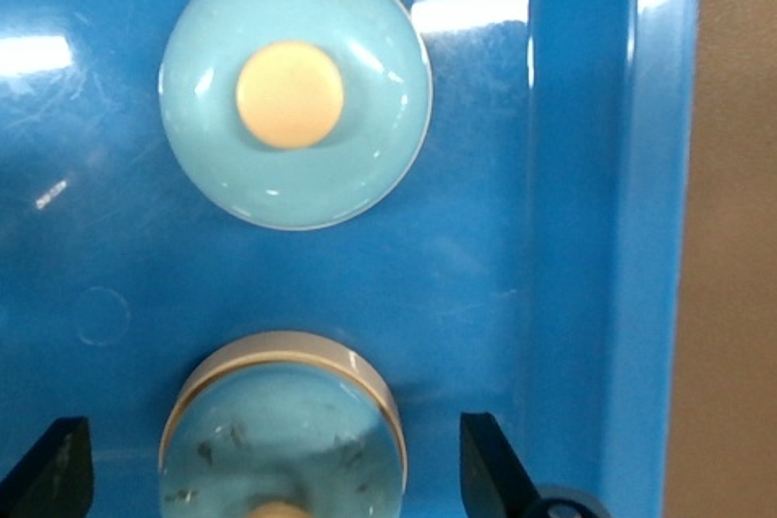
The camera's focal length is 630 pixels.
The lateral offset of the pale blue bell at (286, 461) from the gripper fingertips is 0.4 centimeters right.
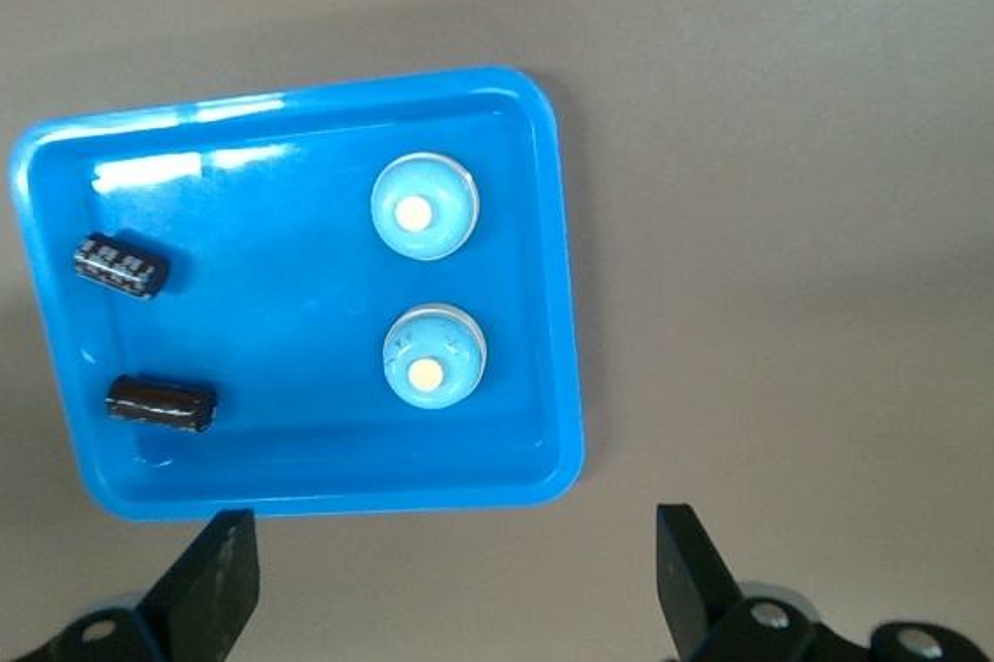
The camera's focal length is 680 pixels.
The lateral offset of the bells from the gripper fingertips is 3.2 centimeters left.
